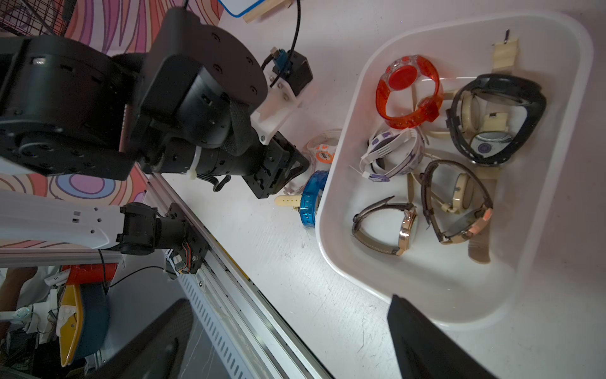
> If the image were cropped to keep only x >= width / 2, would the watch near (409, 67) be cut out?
no
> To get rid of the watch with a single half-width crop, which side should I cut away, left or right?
right
